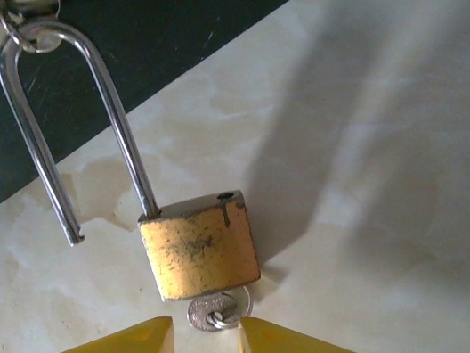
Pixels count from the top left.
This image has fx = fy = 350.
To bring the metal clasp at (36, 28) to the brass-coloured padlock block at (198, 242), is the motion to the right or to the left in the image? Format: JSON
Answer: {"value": "right"}
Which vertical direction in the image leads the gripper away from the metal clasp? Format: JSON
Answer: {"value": "down"}
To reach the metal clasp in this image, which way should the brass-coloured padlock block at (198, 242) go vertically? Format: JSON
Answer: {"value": "up"}
